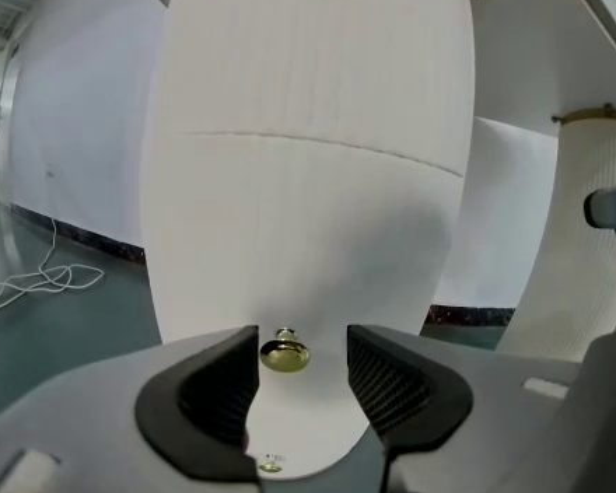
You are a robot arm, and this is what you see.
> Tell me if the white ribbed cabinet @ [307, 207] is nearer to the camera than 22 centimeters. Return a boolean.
True
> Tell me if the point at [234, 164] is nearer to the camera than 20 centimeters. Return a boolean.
True
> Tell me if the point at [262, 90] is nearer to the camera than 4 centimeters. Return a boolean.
False
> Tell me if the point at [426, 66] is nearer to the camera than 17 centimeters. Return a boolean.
True
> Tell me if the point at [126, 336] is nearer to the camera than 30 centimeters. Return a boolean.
False
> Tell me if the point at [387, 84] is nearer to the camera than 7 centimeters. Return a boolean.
False
